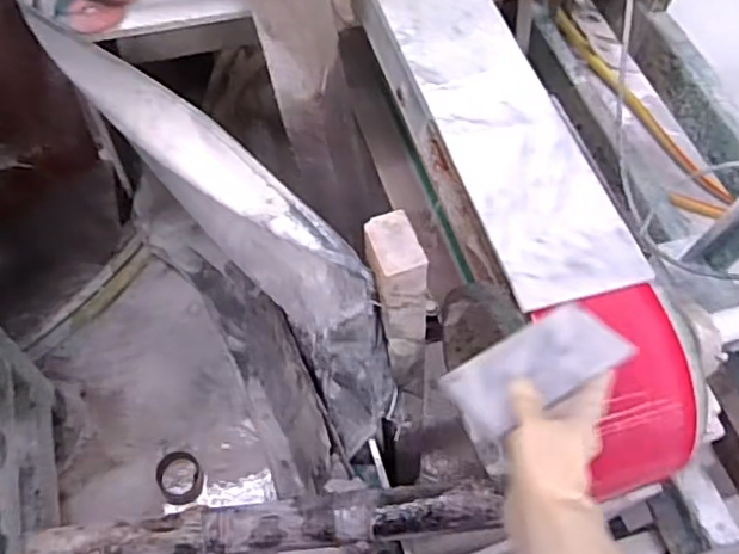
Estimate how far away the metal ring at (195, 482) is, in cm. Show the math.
Edge pixels: (179, 450), (179, 505)
True size ≈ 10.8 cm
Size in the image = 505 - 450 = 55 px
Focal length ≈ 680 px
Distance = focal length × true size / size in the image = 680 × 10.8 / 55 = 133.5 cm
